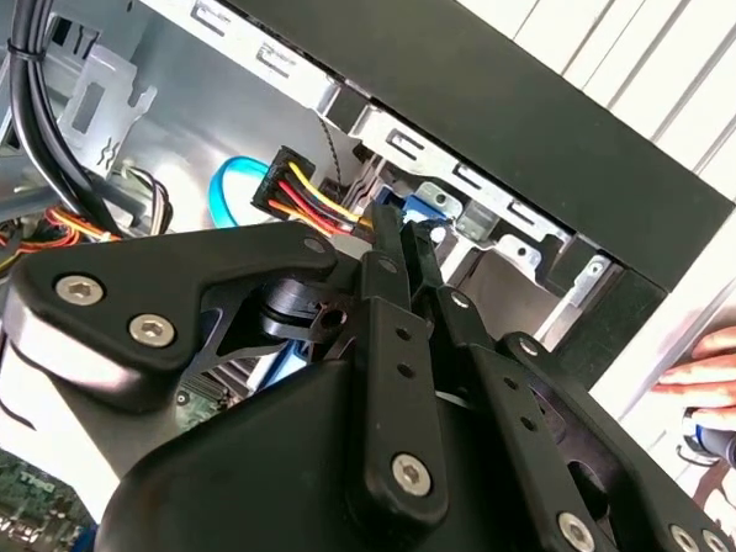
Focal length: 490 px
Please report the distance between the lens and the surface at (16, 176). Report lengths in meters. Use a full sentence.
The camera sees the surface at (16, 176) at a depth of 0.241 meters.
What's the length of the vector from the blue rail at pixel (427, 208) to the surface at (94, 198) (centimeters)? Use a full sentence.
The distance separating the blue rail at pixel (427, 208) and the surface at (94, 198) is roughly 16.1 centimeters.
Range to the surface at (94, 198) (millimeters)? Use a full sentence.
The surface at (94, 198) appears at a camera distance of 227 millimeters.
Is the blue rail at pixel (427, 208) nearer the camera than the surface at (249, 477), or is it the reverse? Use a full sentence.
Between the surface at (249, 477) and the blue rail at pixel (427, 208), the nearer to the camera turns out to be the surface at (249, 477).
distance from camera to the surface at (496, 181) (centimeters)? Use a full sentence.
The camera sees the surface at (496, 181) at a depth of 16.1 centimeters.
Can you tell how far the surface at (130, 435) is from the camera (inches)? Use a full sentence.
The camera is separated from the surface at (130, 435) by 2.6 inches.
